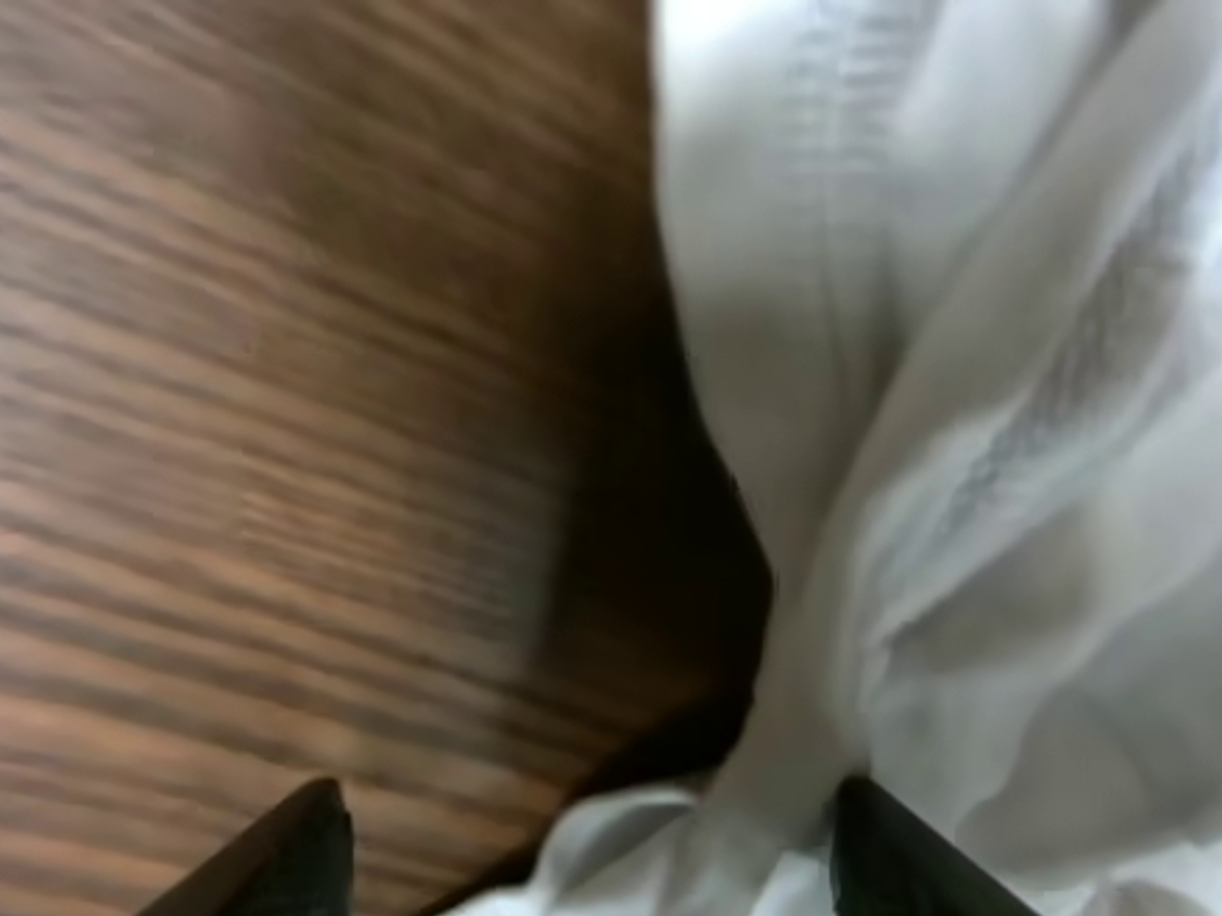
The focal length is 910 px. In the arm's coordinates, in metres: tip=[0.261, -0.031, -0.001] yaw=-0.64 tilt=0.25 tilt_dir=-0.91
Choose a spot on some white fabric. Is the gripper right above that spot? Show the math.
White fabric: at (1078, 232)
Where the gripper would land: (565, 728)
Error right in the image ≈ 0.031 m
Error up in the image ≈ 0.062 m
Image right, in the arm's axes = (cos(yaw), sin(yaw)) = (cos(-0.64), sin(-0.64)) = (0.802, -0.597)
Image up, in the arm's axes = (-sin(yaw), cos(yaw)) = (0.597, 0.802)
Move = error right × image right + error up × image up = 0.031 × (0.802, -0.597) + 0.062 × (0.597, 0.802) = (0.062, 0.031) m
Goal = tip + move = (0.261, -0.031) + (0.062, 0.031) = (0.323, 0.000) m
Distance to move = √(0.062² + 0.031²) = 0.069 m
Lined up (within 0.02 m)? 0.069 ≥ 0.02, so no
